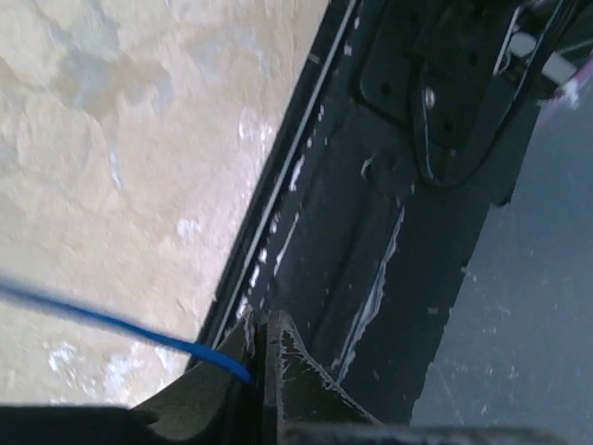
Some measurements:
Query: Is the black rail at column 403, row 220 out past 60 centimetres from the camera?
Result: No
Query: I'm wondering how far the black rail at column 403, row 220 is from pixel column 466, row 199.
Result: 4.1 centimetres
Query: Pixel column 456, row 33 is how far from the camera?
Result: 26.7 centimetres
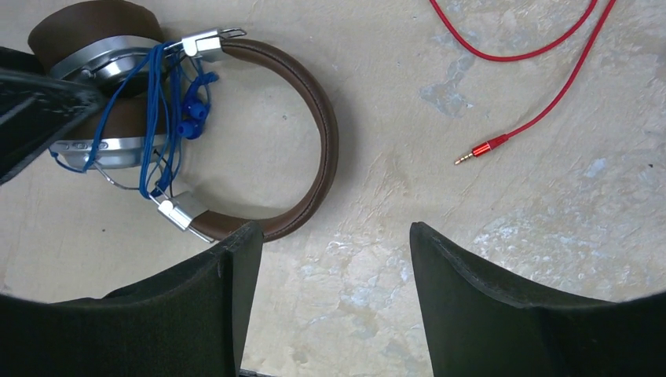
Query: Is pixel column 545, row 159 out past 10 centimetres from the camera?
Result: Yes
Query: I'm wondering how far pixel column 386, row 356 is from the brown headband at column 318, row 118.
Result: 19.8 centimetres
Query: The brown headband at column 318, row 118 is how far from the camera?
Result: 22.8 centimetres
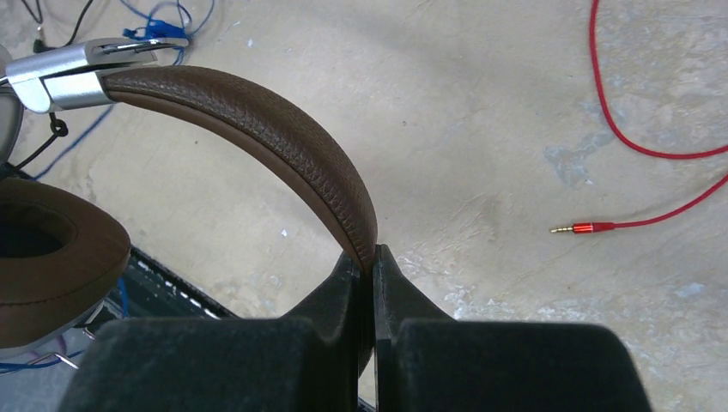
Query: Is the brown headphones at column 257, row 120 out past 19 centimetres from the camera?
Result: No
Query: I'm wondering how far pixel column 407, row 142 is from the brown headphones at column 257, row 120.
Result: 19.4 centimetres
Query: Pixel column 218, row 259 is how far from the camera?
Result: 35.1 centimetres
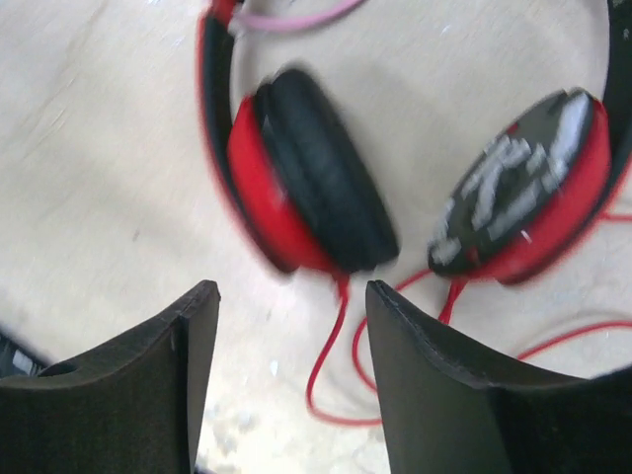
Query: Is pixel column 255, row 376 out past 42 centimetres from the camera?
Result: No
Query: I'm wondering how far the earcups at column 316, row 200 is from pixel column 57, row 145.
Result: 17.4 centimetres
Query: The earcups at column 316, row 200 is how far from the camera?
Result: 14.0 centimetres
